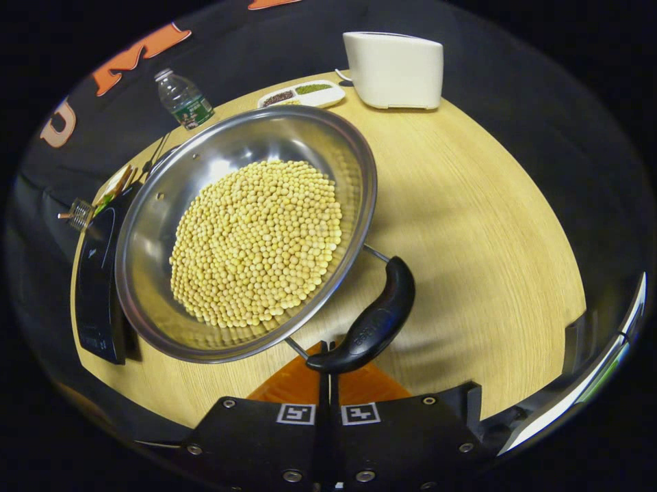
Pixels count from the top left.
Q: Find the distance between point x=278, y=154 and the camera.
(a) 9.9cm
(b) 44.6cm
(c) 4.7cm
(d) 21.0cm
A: d
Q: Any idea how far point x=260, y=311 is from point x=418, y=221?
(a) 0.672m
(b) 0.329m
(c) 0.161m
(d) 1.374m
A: c
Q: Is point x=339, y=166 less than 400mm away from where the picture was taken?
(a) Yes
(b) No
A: a
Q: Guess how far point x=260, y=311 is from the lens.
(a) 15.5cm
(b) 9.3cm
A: a
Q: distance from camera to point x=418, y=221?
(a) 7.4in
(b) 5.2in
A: a
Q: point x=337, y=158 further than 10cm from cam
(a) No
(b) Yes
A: b
